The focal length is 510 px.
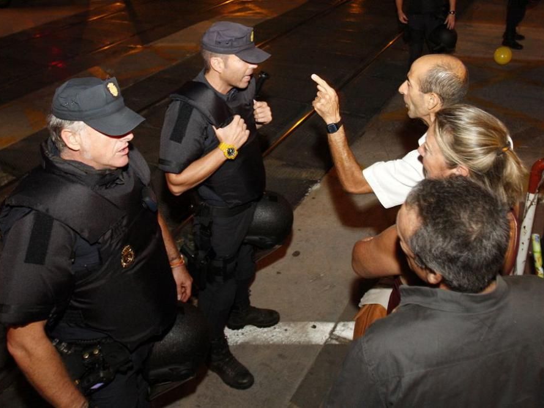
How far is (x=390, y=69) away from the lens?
28.3ft

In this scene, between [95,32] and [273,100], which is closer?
[273,100]

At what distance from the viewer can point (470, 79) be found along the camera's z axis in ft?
27.3

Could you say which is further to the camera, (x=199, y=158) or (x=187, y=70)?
(x=187, y=70)

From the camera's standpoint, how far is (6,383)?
11.2 feet

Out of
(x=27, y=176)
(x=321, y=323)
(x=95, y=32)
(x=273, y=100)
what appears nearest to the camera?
(x=27, y=176)

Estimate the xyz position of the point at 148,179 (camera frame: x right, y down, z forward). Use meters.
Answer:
(-0.64, -0.13, 2.62)

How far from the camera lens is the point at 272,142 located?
6.31m

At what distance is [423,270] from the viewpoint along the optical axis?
5.77 ft

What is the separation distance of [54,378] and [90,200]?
2.49ft

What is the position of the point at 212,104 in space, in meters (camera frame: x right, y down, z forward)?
(-0.34, -0.57, 2.91)

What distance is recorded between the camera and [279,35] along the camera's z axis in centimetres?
1001

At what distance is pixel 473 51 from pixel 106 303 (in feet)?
30.3

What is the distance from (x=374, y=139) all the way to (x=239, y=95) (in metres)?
3.75

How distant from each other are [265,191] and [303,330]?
1.15 meters

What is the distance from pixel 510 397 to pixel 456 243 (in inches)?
23.6

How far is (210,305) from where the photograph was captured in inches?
135

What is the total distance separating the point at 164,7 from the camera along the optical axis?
41.3 feet

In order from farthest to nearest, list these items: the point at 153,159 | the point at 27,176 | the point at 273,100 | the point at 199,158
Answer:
the point at 273,100 > the point at 153,159 > the point at 199,158 > the point at 27,176

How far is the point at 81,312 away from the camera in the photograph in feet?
7.37

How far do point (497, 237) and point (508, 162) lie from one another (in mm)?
765

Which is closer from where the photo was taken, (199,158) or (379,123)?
(199,158)

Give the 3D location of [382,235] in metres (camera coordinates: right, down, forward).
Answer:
(0.48, 0.14, 2.24)
